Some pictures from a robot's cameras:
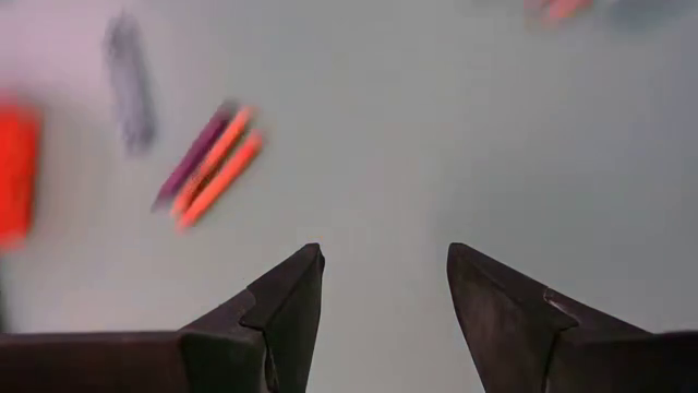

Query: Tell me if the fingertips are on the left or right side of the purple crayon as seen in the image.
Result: Right
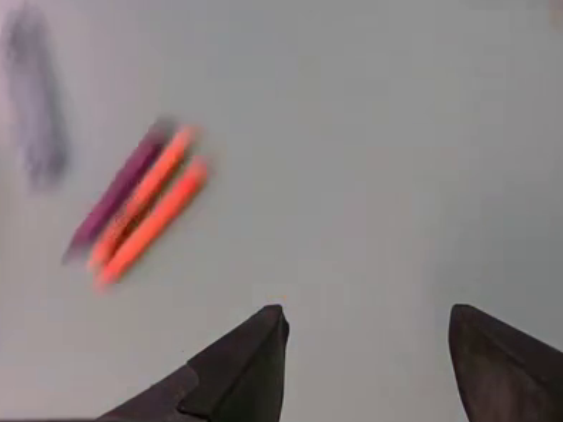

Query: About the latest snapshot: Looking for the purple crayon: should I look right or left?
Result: Left
